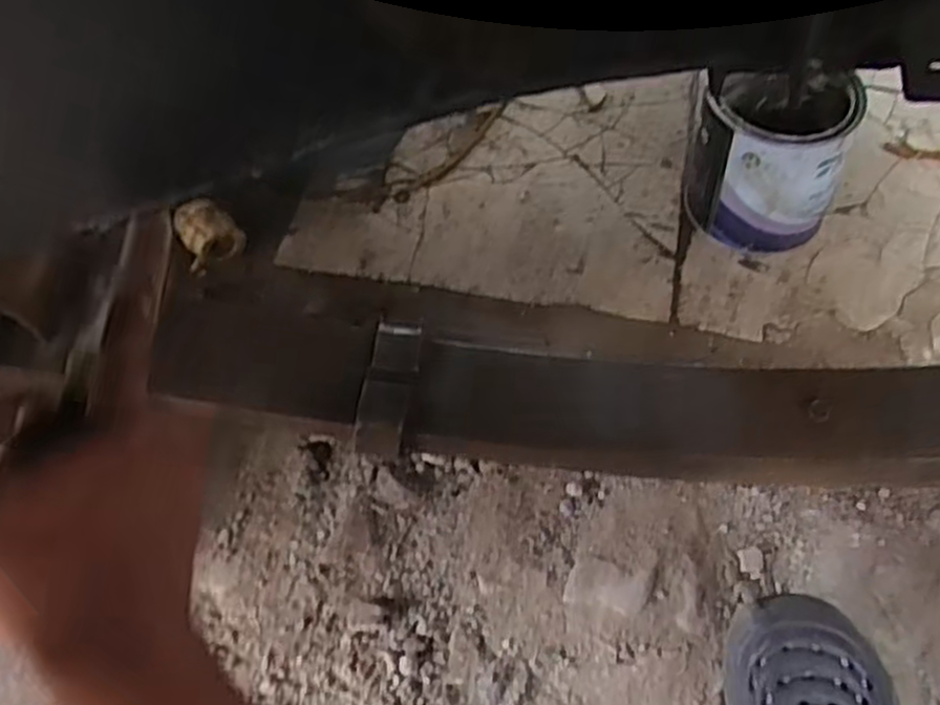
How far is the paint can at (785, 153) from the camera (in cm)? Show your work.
Opposite edges: (691, 111), (866, 111)
Real size: about 17.7 cm
Size in pixels = 866 - 691 = 175 px
Focal length: about 830 px
Distance from the camera = focal length * real size / size in pixels = 830 * 17.7 / 175 = 83.9 cm
